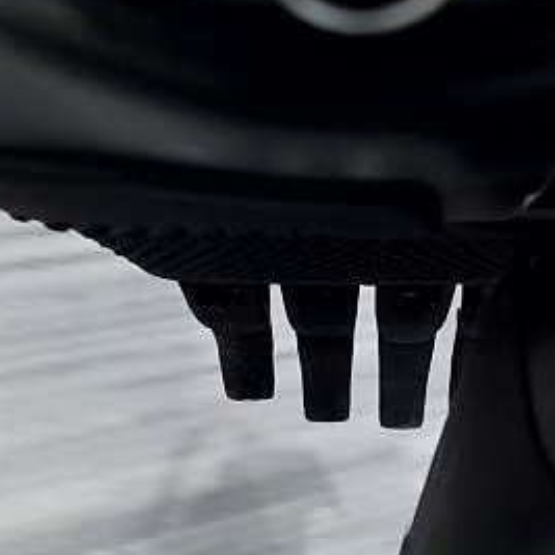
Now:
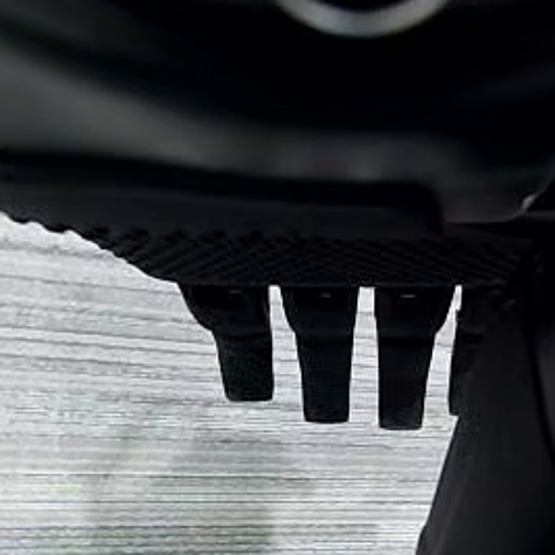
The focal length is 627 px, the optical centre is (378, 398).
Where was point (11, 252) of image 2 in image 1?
out of view
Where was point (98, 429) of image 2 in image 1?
[122, 420]
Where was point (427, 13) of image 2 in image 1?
on the gripper
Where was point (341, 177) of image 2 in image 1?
on the gripper
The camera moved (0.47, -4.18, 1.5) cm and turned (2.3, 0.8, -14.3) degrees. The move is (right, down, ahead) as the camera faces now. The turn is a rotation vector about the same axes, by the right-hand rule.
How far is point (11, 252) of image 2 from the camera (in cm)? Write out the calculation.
Match in image 1: out of view, so can't triangulate
Depth by eye ~ 52.6 cm
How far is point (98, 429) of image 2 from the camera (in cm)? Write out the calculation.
Match in image 1: (122, 420)
Lens distortion: small
With the camera's turn undone = (122, 420) rotated by (-2.3, -0.8, 14.3) degrees = (111, 380)
Parallax in y = 380 - 429 = -49 px
Pixels from centre = 380 - 398 = -18 px
Depth = (focal length * move down - pixels from centre * move ahead) / parallax = (627 * (-4.18) - (-18) * 1.5) / (-49) = (-2620.86 - (-27)) / (-49) = -2593.86 / (-49) = 52.9 cm
